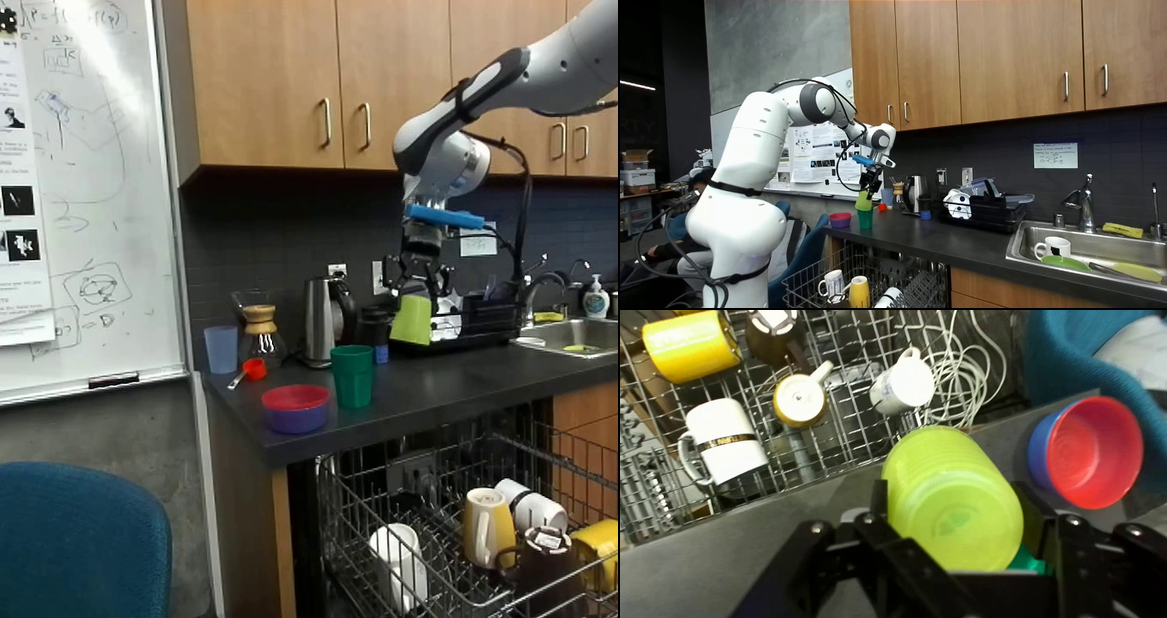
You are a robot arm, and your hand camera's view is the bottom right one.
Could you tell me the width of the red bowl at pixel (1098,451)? about 119 mm
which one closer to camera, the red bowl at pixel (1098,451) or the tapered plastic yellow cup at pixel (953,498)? the tapered plastic yellow cup
